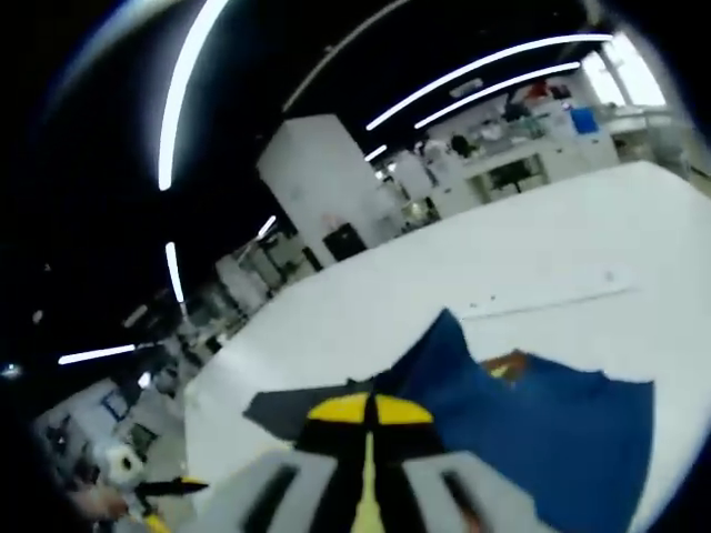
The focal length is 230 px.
Prompt: what is the distance from camera to the spot at pixel (244, 301) minus the distance to the spot at pixel (447, 267)
Report lengths in m.
Response: 4.59 m.

Prompt: Depth reading at the spot at pixel (484, 112)? Report lengths in m.
Response: 4.15 m.

Prompt: Next: depth of the spot at pixel (233, 268) minus depth of the spot at pixel (304, 332). Report lengths in m.
Response: 4.34 m.

